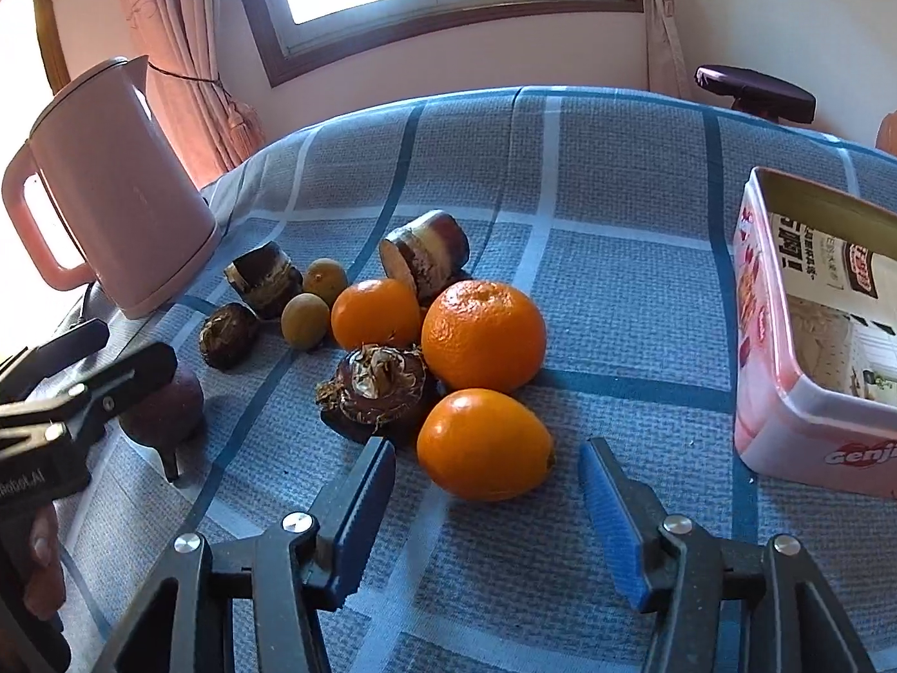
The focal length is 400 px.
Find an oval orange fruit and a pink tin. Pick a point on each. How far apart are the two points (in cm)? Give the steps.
Oval orange fruit: at (481, 447), depth ≈ 10.3 cm
Pink tin: at (803, 432), depth ≈ 8.5 cm
Gap in the image plane ≈ 9.4 cm
Depth gap = 10.3 − 8.5 = 1.8 cm
Distance = √(gap in the image plane² + depth gap²) = √(9.4² + 1.8²) = 9.6 cm
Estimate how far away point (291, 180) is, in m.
0.293
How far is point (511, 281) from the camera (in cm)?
19.4
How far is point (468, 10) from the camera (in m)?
0.975
